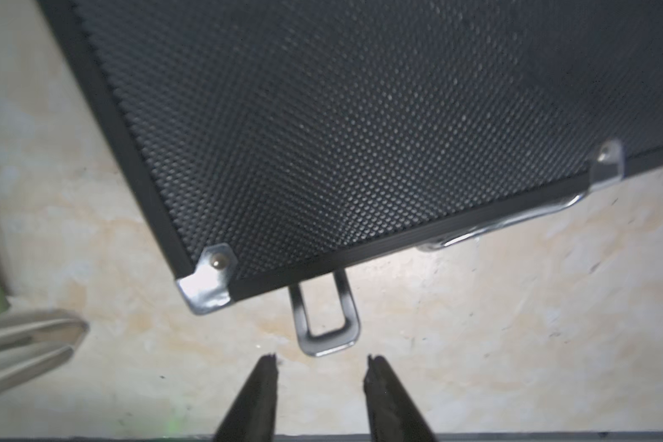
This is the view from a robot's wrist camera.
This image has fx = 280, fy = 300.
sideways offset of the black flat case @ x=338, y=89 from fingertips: Right by 0.9 centimeters.
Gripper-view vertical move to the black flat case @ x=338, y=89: Up.
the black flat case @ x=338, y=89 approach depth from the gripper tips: 2.6 centimeters.
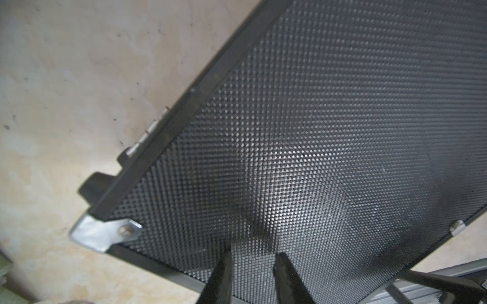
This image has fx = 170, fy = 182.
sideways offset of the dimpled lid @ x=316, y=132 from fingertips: Right by 3.0 centimeters.
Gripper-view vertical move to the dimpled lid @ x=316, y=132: Up.
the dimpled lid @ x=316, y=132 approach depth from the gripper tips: 0.7 centimeters.
